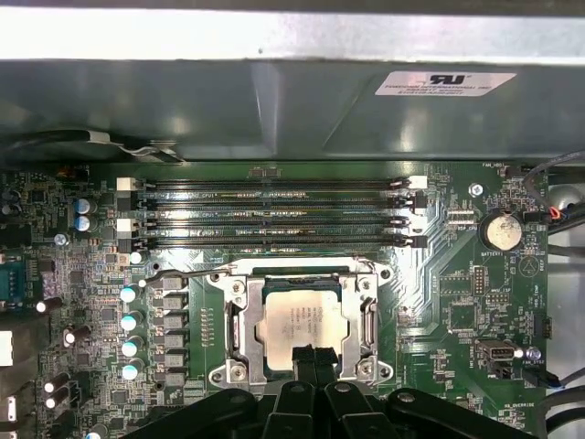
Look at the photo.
Operator: Tell me the distance between the camera and the cpu near 302,315. No need to be exact.
Robot: I'd estimate 19cm.
Operator: Is the coin battery near 502,230 less than 10cm away from where the picture was taken?
Robot: no
Operator: What's the depth of point 65,294 in this frame? No need to be exact.
Robot: Its depth is about 20cm.
